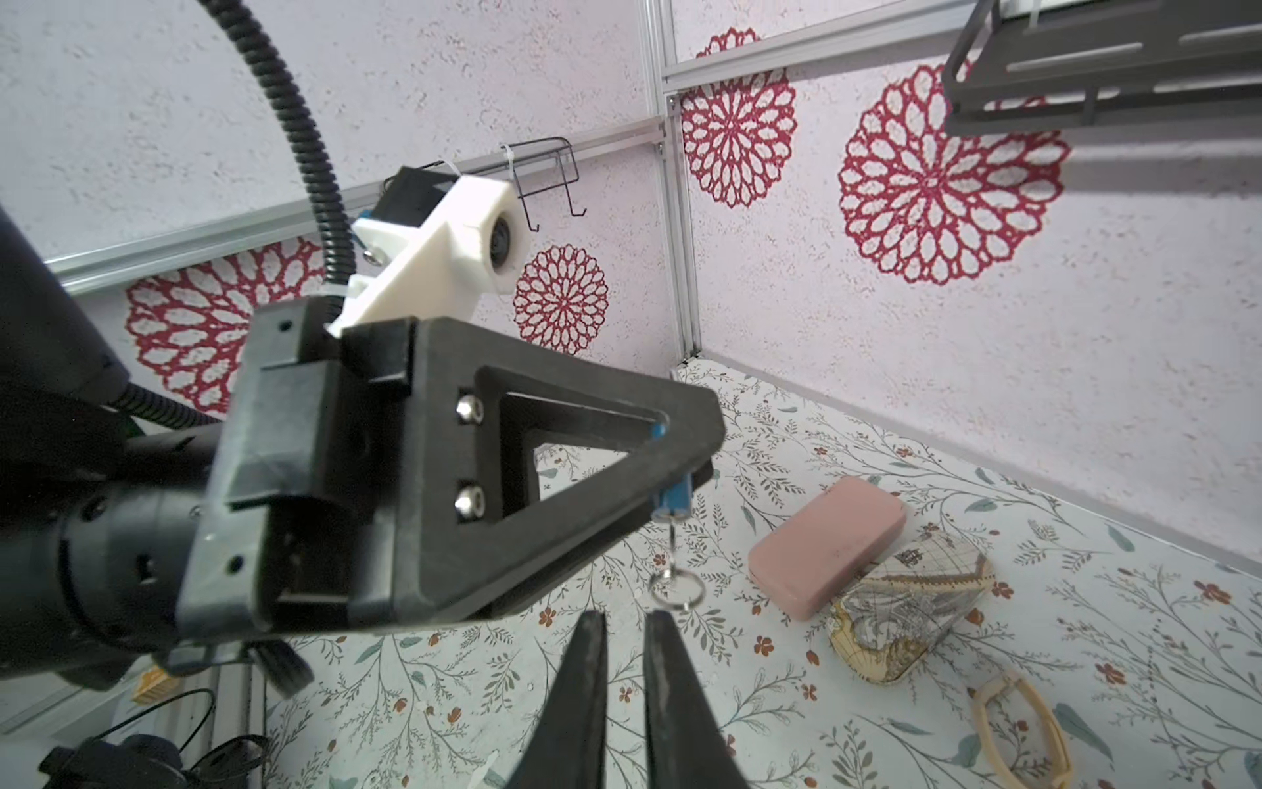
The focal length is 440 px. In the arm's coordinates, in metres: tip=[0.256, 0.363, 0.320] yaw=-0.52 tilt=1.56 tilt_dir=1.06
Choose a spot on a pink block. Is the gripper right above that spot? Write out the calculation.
Pink block: at (827, 547)
Where the gripper would land: below the picture
Gap right in the picture ≈ 0.142 m
Gap up in the picture ≈ 0.239 m
Picture right, in the arm's axes = (cos(yaw), sin(yaw)) = (cos(-0.52), sin(-0.52)) = (0.868, -0.497)
Picture up, in the arm's axes = (-sin(yaw), cos(yaw)) = (0.497, 0.868)
Move = gap right · picture right + gap up · picture up = 0.142 · (0.868, -0.497) + 0.239 · (0.497, 0.868) = (0.242, 0.137) m
New position = tip + move = (0.256, 0.363) + (0.242, 0.137) = (0.498, 0.500) m
Distance to move = √(0.242² + 0.137²) = 0.278 m
Lined up (within 0.02 m)? 0.278 ≥ 0.02, so no
